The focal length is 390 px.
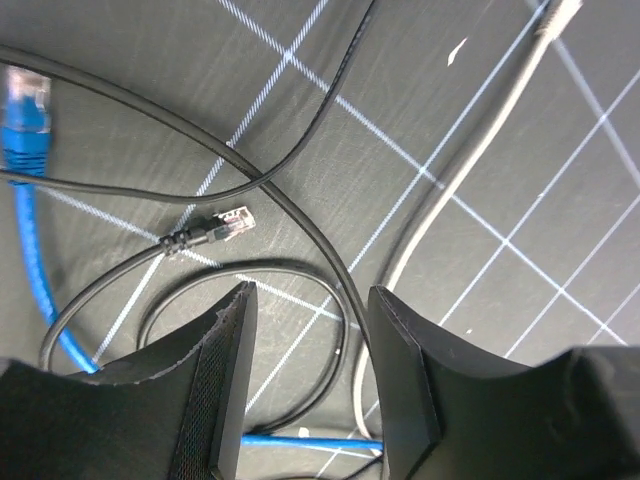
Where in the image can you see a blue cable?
(30, 200)

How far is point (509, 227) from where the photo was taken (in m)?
0.29

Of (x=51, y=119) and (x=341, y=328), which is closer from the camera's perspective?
(x=51, y=119)

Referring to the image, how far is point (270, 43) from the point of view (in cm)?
17.8

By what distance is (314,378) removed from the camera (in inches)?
11.01

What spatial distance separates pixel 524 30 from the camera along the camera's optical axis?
0.22 m

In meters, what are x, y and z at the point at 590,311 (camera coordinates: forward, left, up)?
(0.383, -0.265, -0.068)

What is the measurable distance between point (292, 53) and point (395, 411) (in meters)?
0.16

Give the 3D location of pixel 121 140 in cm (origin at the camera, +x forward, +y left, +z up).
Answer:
(17.3, 8.8, 4.5)

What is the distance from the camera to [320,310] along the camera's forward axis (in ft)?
0.84

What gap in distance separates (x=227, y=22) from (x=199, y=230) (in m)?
0.10

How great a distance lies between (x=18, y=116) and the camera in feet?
0.49

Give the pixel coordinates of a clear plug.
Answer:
[230, 222]

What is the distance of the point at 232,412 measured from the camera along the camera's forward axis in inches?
4.07

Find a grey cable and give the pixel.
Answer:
(468, 170)

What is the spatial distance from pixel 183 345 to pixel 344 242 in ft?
0.53

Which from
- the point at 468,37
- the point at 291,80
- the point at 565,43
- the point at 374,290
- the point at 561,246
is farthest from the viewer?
the point at 561,246

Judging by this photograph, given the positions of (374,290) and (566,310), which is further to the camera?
(566,310)

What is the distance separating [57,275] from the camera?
0.609 feet

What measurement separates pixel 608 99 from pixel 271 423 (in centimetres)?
33.1
